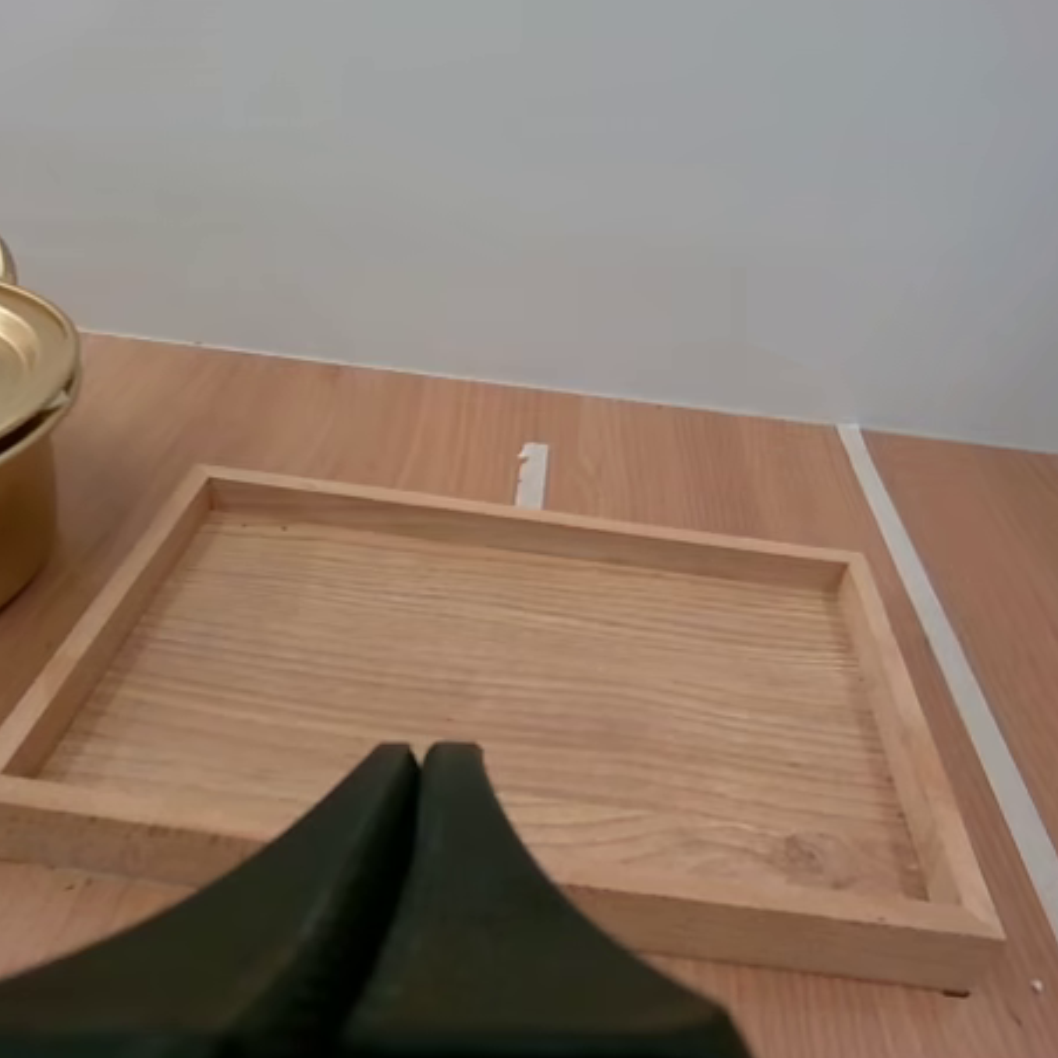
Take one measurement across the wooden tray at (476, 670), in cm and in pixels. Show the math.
True size ≈ 26.2 cm
Edges: (51, 658), (947, 779)
Apparent size = √((947 − 51)² + (779 − 658)²) = 904 px
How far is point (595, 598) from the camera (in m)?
0.334
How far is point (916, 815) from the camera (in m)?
0.260
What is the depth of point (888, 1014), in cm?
22.5
